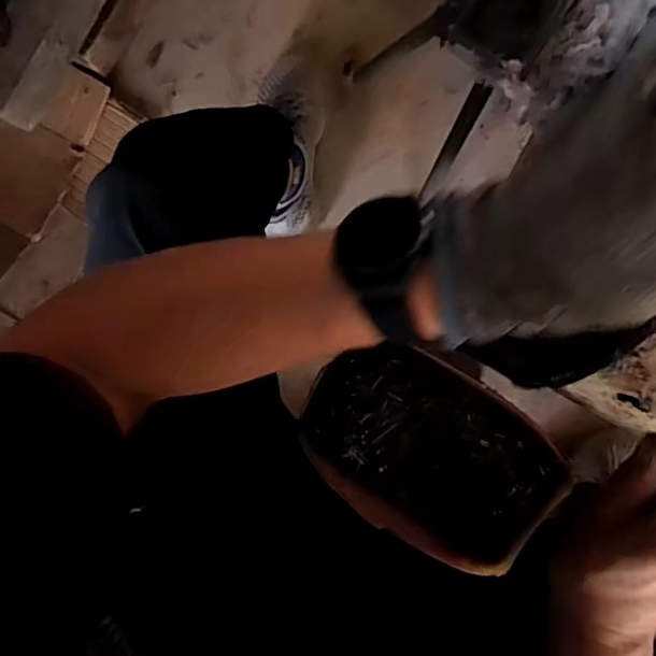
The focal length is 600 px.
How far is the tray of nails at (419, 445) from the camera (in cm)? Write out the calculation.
Edge pixels: (316, 377), (538, 527)
Physical size ≈ 22.1 cm
Apparent size = √((538 − 316)² + (527 − 377)²) = 268 px
Distance from the camera = focal length × physical size / apparent size = 600 × 22.1 / 268 = 49.5 cm
